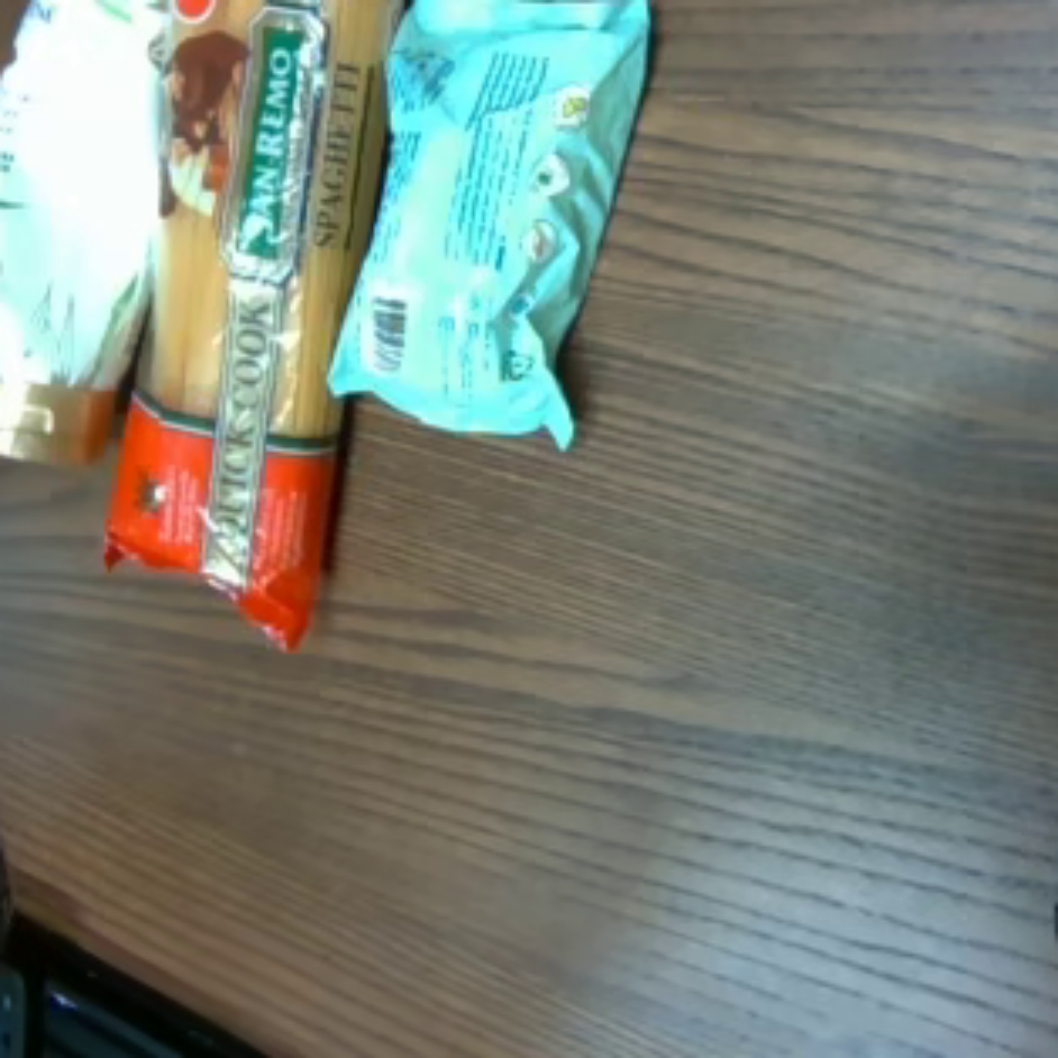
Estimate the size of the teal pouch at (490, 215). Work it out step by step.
Actual size ≈ 12.6 cm
Opposite edges: (450, 430), (530, 3)
Size in pixels = √((530 - 450)² + (430 - 3)²) = 434 px
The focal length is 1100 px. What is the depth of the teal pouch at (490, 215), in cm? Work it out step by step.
Depth = focal length · actual size / size in pixels = 1100 · 12.6 / 434 = 31.9 cm
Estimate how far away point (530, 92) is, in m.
0.298
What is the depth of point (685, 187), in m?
0.308
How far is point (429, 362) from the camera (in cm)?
31.9
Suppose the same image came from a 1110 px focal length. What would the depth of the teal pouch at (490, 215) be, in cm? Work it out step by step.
Depth = focal length · actual size / size in pixels = 1110 · 12.6 / 434 = 32.2 cm
